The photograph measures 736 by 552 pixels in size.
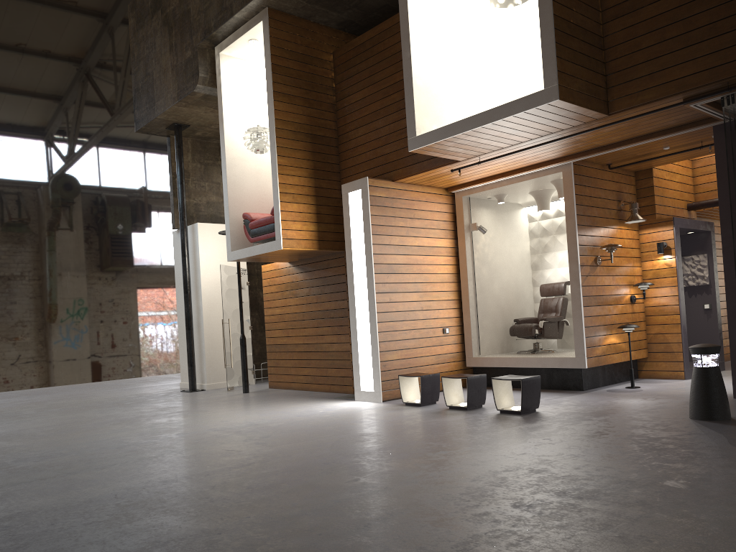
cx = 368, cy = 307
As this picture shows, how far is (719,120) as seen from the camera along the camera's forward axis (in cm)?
678

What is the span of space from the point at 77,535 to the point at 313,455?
2156mm

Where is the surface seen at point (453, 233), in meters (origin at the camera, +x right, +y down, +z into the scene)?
(1.32, -1.14, 9.80)

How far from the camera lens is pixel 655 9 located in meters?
6.16

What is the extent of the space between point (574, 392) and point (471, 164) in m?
3.27

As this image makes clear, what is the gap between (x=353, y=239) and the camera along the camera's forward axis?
895 centimetres

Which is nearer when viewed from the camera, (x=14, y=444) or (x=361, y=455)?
(x=361, y=455)

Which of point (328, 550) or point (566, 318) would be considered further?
point (566, 318)

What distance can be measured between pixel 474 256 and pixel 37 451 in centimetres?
642

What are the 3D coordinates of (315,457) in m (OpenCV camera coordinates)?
(-0.44, 1.25, 5.32)

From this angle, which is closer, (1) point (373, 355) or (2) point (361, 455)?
(2) point (361, 455)

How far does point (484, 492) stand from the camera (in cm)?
395

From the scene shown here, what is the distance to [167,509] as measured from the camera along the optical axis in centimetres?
401

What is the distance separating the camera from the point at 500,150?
7679 millimetres

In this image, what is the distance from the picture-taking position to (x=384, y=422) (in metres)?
6.89

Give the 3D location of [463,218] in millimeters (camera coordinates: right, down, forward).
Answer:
(1461, -1366, 9694)

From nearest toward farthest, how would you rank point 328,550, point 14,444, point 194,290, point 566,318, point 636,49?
point 328,550 → point 636,49 → point 14,444 → point 566,318 → point 194,290

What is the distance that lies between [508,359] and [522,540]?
6.22m

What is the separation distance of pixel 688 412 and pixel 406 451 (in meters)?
3.02

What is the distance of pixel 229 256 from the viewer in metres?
10.3

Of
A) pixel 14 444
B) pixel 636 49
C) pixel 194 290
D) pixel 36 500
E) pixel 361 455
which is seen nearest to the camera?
pixel 36 500

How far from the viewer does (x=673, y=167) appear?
9675 mm

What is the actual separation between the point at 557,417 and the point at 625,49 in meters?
3.78
